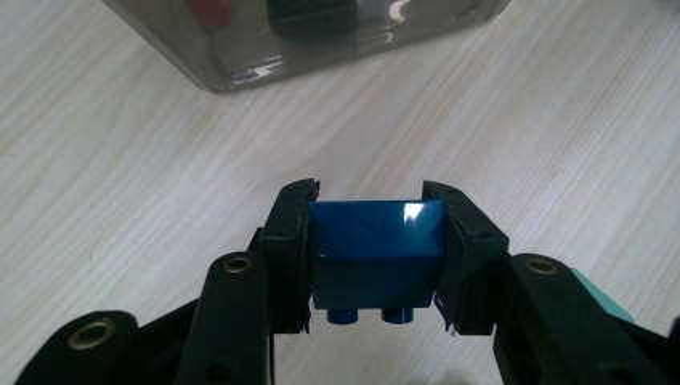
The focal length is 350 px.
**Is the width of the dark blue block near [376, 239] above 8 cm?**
No

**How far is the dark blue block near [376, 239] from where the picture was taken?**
8.7 cm from the camera.

